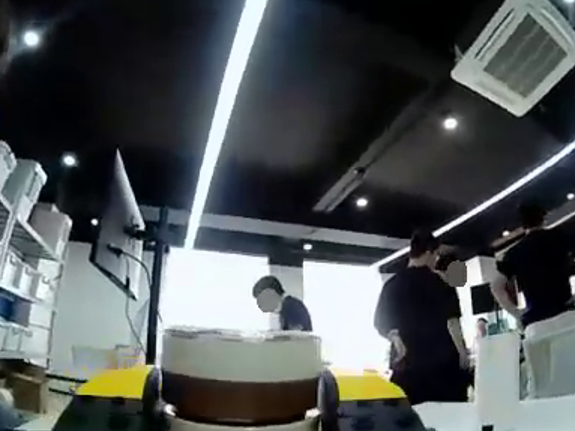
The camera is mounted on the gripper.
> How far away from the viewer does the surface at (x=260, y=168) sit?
3.551 m.
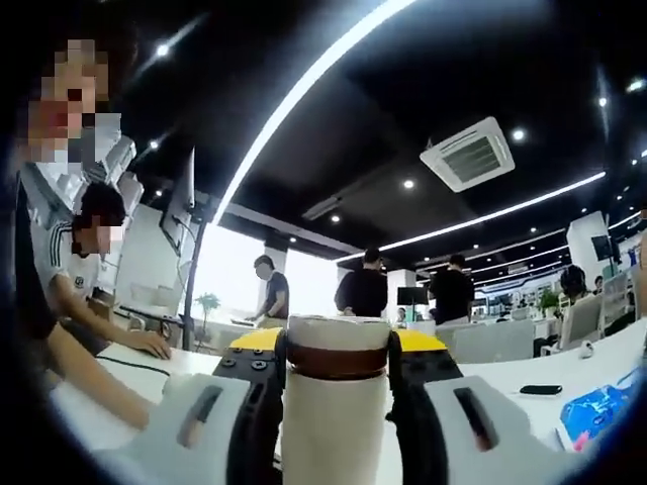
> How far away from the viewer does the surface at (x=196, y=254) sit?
0.815 m.
